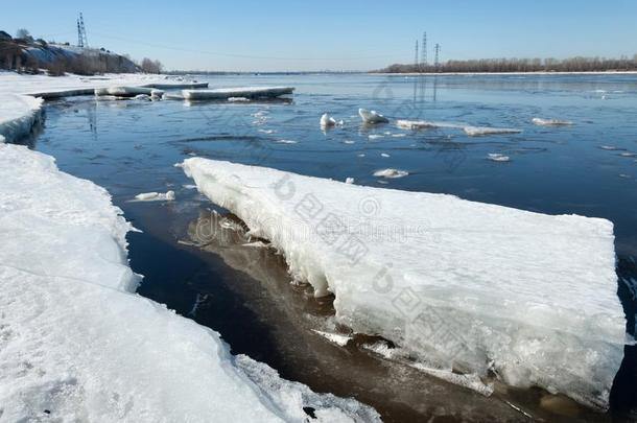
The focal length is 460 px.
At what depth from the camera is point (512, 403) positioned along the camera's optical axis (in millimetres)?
2697

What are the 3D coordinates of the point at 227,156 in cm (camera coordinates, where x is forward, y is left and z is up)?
(995, 197, 120)

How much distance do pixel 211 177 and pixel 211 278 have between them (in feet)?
7.27

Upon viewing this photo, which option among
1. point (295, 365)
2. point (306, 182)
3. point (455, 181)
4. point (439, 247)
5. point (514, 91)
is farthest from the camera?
point (514, 91)

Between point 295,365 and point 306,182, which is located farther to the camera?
point 306,182

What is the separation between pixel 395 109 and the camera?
67.7 ft

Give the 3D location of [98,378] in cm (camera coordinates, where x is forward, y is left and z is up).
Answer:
(235, 112, -85)

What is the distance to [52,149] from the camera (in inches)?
437

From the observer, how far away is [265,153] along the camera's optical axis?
10.4 m

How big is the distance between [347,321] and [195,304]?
1.34 metres

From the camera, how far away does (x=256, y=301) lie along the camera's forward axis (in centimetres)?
395

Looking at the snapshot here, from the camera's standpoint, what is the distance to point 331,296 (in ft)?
13.0

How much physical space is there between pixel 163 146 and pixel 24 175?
4.69 m

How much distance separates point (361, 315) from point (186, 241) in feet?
8.87

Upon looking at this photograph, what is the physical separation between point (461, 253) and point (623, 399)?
4.46ft

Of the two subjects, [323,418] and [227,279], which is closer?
[323,418]

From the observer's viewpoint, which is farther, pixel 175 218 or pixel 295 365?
pixel 175 218

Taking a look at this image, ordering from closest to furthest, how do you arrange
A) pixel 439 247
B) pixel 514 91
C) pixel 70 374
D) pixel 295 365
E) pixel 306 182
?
1. pixel 70 374
2. pixel 295 365
3. pixel 439 247
4. pixel 306 182
5. pixel 514 91

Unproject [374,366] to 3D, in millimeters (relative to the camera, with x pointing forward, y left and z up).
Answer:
(3051, -370, -1025)

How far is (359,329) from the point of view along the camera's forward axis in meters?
3.34

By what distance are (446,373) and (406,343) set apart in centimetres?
32

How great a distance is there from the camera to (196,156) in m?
9.96

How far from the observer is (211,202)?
21.9 ft
